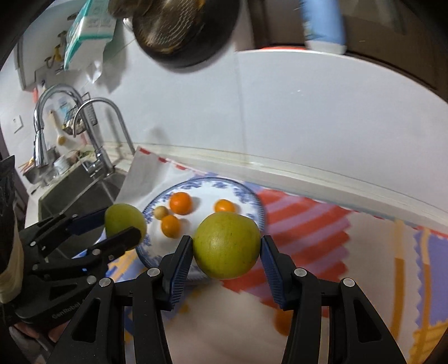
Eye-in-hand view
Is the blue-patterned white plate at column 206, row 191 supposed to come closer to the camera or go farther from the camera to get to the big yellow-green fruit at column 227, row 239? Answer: Closer
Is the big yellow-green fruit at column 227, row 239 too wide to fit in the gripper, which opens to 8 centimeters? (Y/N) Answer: N
